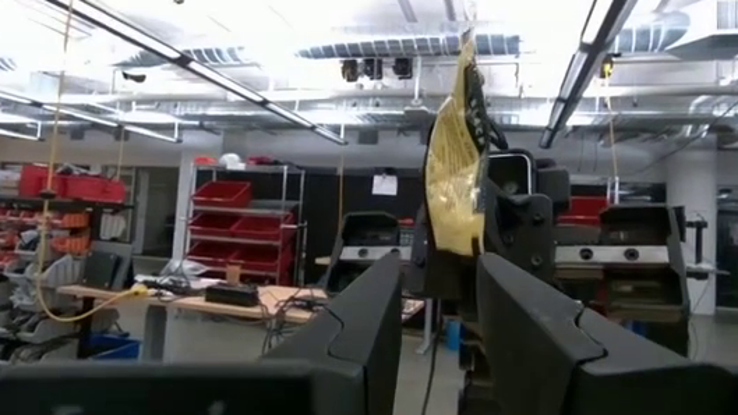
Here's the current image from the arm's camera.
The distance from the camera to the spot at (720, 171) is 443.8 centimetres.
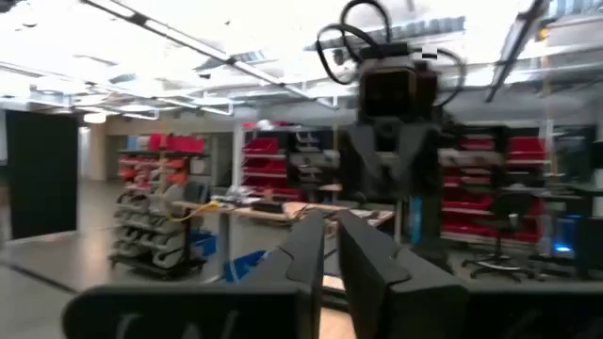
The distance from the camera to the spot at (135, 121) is 539.9 centimetres.
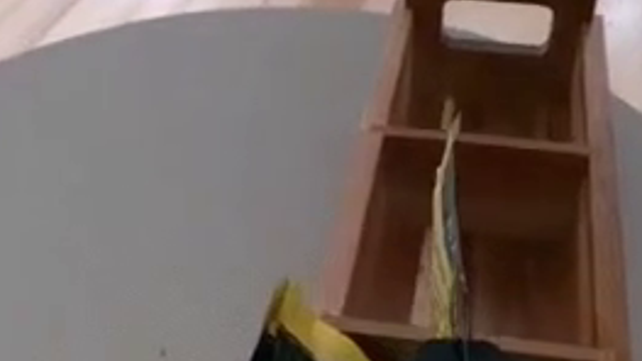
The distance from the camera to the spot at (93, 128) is 33.7 centimetres.
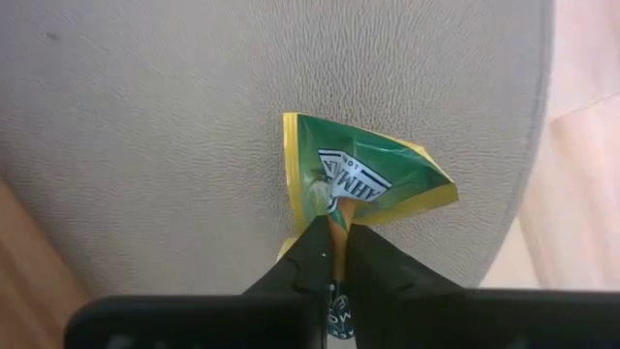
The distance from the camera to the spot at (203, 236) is 13.4 centimetres.
